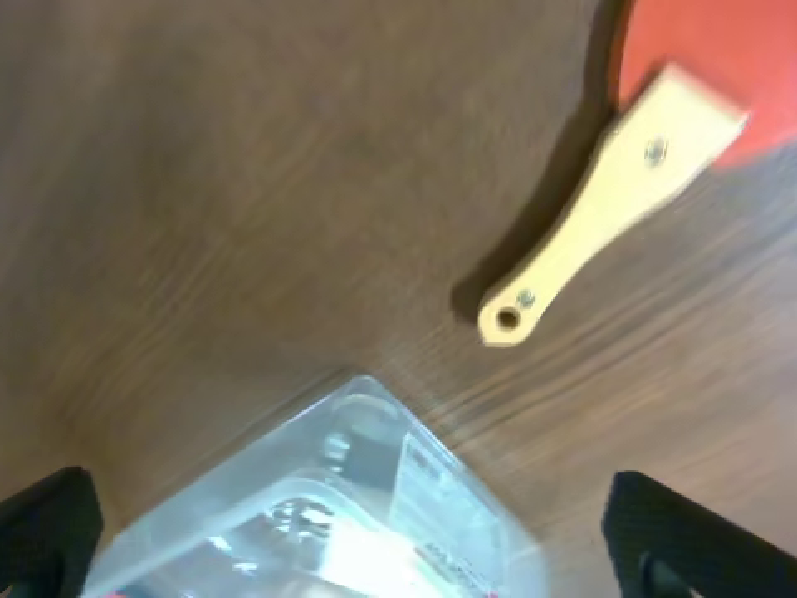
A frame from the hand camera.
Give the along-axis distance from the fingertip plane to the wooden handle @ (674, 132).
13.3 cm
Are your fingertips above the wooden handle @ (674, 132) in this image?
no
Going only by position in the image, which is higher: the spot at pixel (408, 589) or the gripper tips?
the gripper tips
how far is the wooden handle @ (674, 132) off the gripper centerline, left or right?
12.0 cm right
